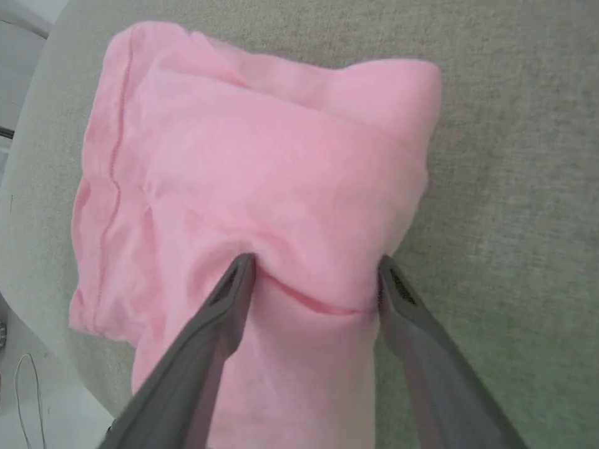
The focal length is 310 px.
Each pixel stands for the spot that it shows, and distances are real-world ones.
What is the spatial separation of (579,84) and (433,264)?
7.7 cm

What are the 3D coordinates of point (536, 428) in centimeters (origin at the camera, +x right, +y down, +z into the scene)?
(7.2, 6.2, 8.2)

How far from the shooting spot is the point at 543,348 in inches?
3.40

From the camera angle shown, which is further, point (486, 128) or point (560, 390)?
point (486, 128)

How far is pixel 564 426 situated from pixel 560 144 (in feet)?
0.290

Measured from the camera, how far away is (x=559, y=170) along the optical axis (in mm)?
96

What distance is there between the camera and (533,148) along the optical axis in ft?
0.332

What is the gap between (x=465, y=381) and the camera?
0.195ft

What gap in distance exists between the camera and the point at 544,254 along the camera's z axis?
0.302ft

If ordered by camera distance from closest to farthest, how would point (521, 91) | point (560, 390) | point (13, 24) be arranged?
point (560, 390), point (521, 91), point (13, 24)

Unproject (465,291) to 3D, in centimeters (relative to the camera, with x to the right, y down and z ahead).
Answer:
(5.7, 2.3, 10.1)

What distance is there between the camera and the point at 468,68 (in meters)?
0.121

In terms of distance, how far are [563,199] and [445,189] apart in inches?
1.43

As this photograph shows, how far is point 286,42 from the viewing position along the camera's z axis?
17.4 cm

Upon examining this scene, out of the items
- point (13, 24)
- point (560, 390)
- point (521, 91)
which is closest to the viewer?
point (560, 390)

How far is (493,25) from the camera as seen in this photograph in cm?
12.1

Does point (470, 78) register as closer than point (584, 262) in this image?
No

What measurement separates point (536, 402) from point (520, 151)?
0.082 meters

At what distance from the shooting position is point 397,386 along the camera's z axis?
4.08 inches

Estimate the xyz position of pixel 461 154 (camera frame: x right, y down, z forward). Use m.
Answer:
(0.060, -0.026, 0.113)

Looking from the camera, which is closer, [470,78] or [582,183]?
[582,183]

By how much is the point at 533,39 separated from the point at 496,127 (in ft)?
0.121

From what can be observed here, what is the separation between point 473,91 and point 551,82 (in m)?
0.025
